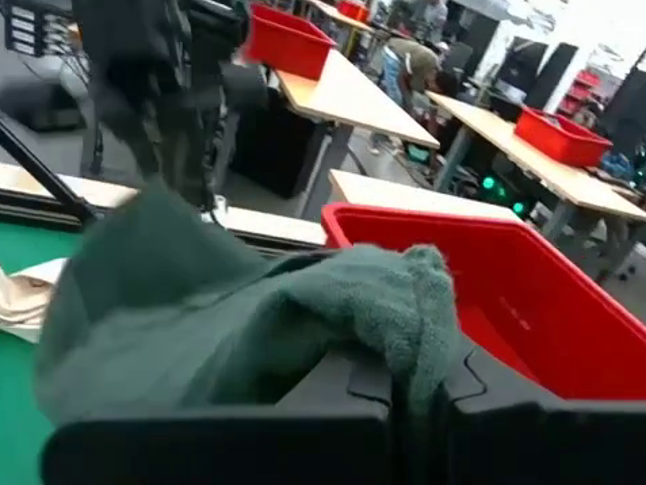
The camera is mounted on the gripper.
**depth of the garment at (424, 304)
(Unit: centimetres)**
8.5 cm.

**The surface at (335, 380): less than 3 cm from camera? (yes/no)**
No.

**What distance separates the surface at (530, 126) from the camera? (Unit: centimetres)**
307.7 cm.

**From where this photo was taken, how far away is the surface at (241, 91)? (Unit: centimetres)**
35.6 cm.

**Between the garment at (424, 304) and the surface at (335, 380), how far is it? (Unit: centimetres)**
2.9 cm.

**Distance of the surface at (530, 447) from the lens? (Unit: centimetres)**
3.9 cm.

